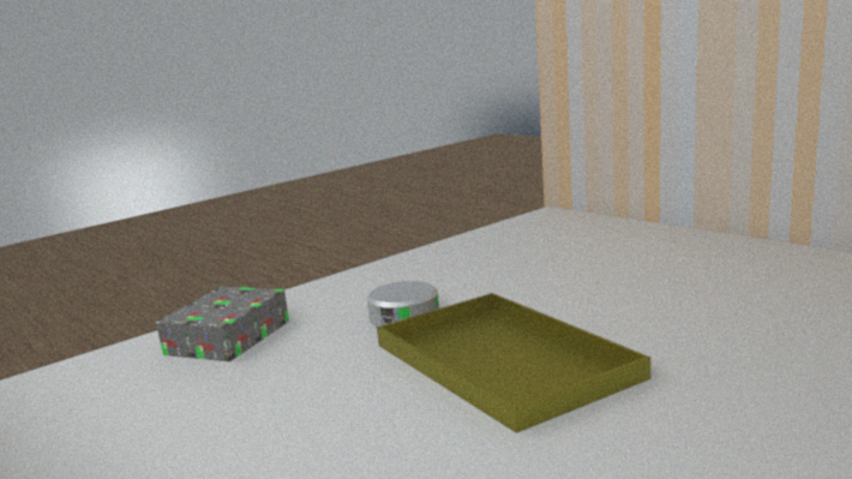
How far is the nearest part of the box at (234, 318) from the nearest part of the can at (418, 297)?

104 mm

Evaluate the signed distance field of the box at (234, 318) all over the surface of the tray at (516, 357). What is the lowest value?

148 mm

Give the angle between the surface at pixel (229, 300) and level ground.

0 degrees

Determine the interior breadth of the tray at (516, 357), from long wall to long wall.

148 mm

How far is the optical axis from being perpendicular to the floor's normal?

15 degrees

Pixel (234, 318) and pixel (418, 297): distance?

209 mm

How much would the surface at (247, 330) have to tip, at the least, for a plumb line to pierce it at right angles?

90 degrees

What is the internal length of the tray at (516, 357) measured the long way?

246 mm

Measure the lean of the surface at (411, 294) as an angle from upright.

89 degrees

